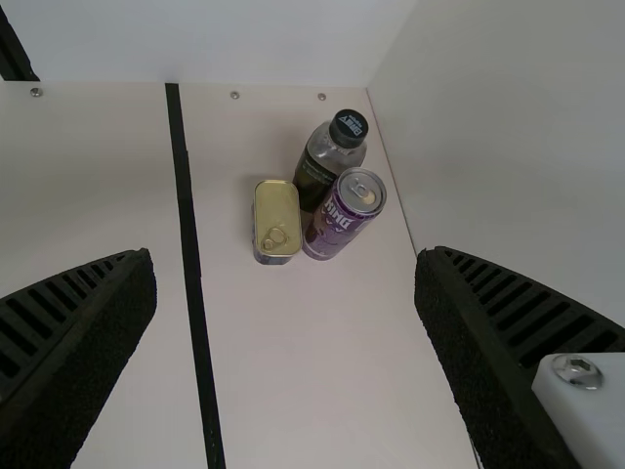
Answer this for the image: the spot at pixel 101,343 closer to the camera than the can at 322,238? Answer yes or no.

Yes

